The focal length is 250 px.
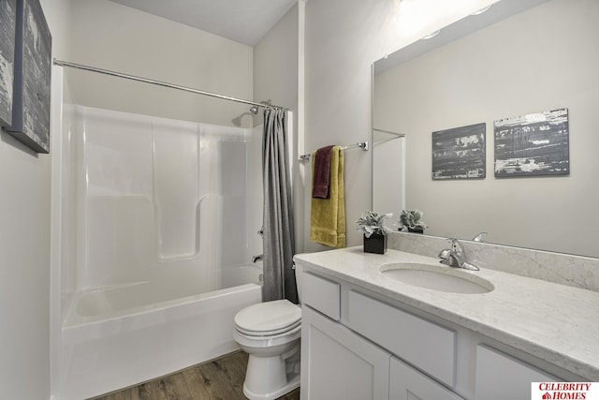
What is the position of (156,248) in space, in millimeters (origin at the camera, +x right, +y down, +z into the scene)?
(-1276, 435, 2268)

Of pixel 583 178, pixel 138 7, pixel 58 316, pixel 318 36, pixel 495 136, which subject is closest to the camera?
pixel 583 178

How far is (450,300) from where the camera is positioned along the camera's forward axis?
0.71m

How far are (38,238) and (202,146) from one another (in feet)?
5.19

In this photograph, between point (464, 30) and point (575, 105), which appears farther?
point (464, 30)

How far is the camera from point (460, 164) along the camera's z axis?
3.70 ft

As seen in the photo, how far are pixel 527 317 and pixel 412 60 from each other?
1229 mm

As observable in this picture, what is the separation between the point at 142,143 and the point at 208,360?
1.83 meters

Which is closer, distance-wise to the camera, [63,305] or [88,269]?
[63,305]

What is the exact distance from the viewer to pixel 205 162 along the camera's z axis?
252cm

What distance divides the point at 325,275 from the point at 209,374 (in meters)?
1.19

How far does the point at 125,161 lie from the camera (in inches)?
85.5

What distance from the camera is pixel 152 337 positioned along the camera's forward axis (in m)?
1.57

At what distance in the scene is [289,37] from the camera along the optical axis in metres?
2.20

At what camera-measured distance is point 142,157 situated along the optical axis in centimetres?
224

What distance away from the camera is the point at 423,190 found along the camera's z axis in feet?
4.18

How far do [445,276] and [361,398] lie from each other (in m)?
0.56

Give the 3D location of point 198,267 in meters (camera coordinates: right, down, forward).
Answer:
(-0.96, 0.64, 2.41)

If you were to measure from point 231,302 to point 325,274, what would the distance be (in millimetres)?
1020

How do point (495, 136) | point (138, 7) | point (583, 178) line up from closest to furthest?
1. point (583, 178)
2. point (495, 136)
3. point (138, 7)

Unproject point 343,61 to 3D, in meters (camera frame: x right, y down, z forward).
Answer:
(0.29, -0.93, 1.71)

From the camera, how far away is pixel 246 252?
2678mm

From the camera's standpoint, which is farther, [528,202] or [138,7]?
[138,7]
